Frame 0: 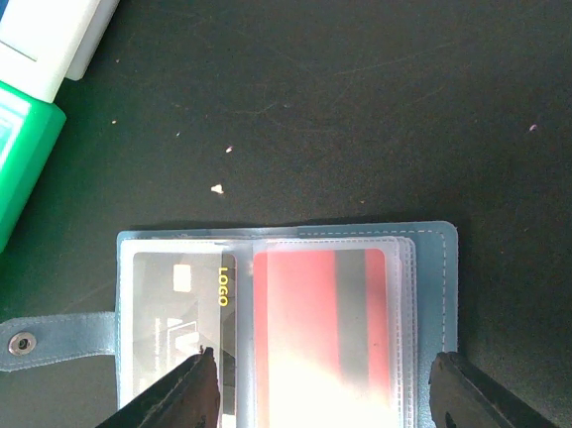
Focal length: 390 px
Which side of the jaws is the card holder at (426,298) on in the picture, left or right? right
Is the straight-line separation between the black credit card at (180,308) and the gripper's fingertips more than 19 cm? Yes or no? no
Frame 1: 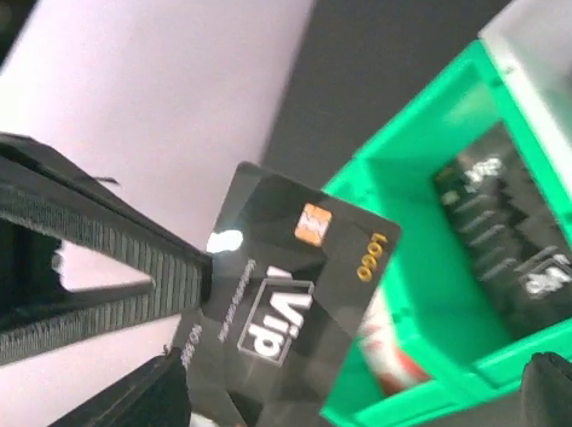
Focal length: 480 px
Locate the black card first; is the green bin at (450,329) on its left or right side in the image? right
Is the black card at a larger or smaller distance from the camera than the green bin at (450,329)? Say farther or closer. closer
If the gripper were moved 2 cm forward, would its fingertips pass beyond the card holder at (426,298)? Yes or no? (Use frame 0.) no
